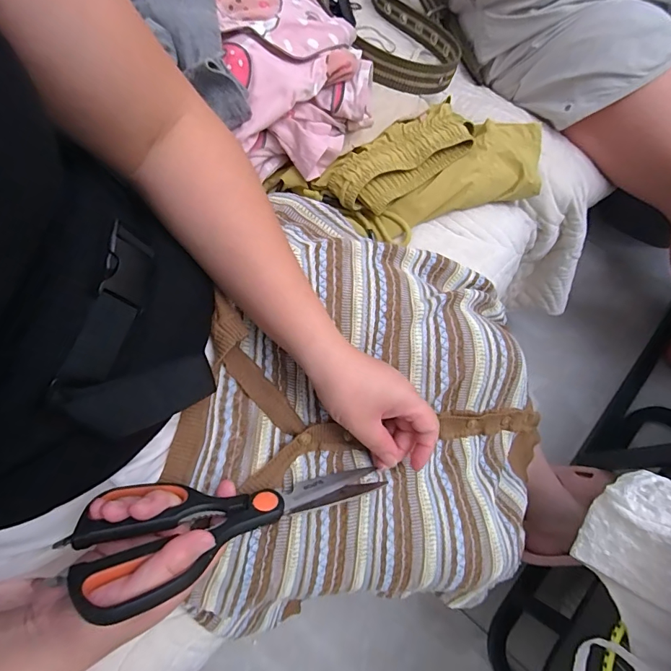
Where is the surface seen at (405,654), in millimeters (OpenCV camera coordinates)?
(119, 544, 703)

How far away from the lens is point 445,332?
38.9 centimetres

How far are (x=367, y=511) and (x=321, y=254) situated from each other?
0.231 m

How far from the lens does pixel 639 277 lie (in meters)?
0.903

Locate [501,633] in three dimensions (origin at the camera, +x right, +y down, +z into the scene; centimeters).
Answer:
(28.2, 50.8, 70.1)

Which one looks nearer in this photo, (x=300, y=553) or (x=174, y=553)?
(x=174, y=553)

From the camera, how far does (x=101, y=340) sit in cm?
26.1

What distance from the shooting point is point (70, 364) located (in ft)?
0.810

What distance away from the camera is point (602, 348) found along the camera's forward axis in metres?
0.862

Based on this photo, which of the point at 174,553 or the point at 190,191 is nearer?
the point at 174,553

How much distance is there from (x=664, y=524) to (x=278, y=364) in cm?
37.2

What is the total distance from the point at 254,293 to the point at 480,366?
8.92 inches

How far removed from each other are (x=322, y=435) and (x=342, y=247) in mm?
181

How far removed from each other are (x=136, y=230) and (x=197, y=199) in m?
0.048

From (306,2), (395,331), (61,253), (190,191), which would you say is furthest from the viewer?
(306,2)

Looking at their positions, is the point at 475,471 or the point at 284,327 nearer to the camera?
the point at 284,327

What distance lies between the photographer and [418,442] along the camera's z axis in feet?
1.103

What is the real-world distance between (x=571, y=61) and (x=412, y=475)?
1.769ft

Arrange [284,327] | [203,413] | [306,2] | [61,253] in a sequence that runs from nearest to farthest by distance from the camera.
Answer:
1. [61,253]
2. [284,327]
3. [203,413]
4. [306,2]

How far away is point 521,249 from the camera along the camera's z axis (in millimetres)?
536

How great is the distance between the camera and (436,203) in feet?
1.558

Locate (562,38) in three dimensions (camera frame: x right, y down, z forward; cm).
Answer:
(28.4, -37.2, 51.5)

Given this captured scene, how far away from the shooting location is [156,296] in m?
0.296
